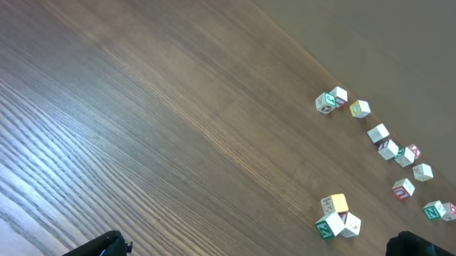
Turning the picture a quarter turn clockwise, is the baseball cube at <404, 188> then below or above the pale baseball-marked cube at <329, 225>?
below

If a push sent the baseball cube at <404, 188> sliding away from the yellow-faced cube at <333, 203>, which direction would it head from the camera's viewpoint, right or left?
right

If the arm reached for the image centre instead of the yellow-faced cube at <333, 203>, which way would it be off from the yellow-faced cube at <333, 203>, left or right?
left

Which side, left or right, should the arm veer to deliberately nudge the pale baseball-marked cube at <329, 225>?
right

